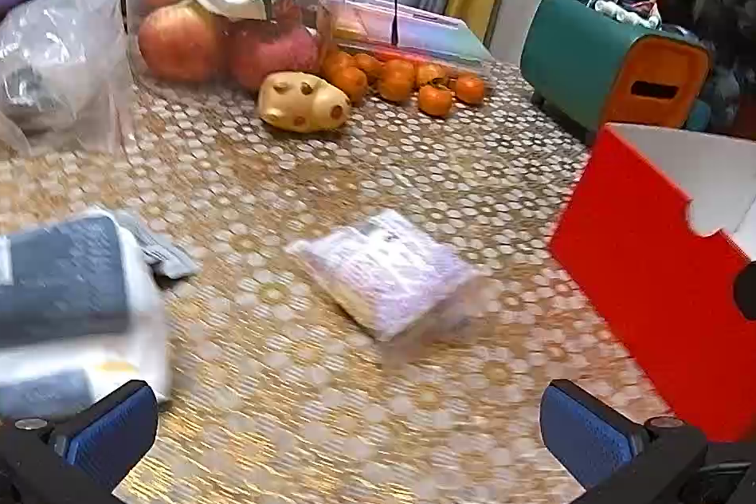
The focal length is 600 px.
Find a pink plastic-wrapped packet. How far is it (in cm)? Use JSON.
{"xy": [386, 270], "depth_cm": 30.7}
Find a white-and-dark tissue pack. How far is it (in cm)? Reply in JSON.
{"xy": [38, 305], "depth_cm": 21.3}
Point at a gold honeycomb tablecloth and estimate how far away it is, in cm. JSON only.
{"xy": [277, 173], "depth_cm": 43.3}
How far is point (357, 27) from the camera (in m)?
0.600
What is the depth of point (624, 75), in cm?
53.5
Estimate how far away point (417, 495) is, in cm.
25.1
